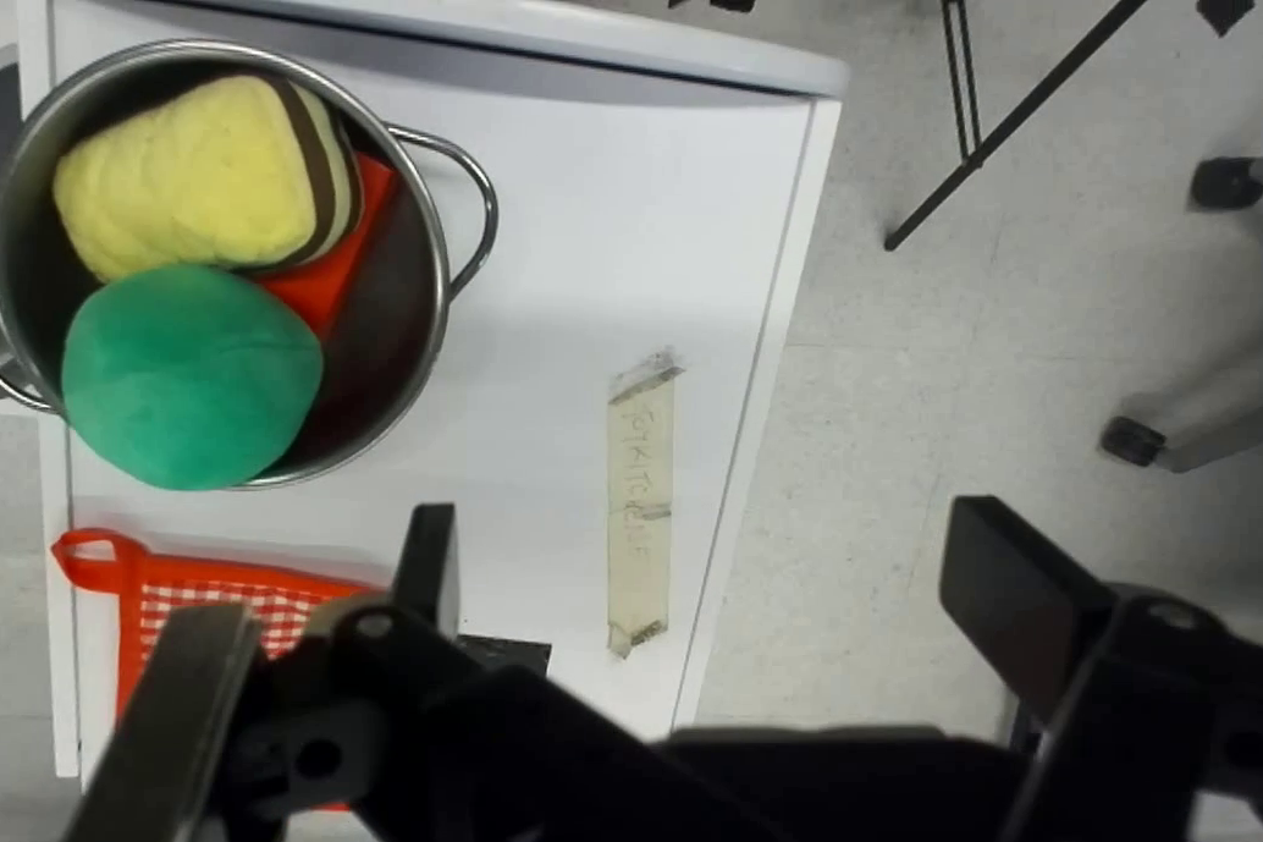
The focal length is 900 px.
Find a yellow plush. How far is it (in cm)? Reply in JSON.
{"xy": [216, 181], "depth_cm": 22.5}
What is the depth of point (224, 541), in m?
0.32
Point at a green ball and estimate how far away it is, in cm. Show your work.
Position in the image: (194, 356)
Edges: (134, 477), (234, 277)
Apparent span = sqrt((234 - 134)^2 + (477 - 277)^2) = 224 px
Physical span: about 5.8 cm
Depth = focal length * physical span / apparent span = 900 * 5.8 / 224 = 23.3 cm
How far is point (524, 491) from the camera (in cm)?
33.4
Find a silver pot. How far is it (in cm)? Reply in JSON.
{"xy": [384, 344], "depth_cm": 28.3}
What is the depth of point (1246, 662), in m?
0.11
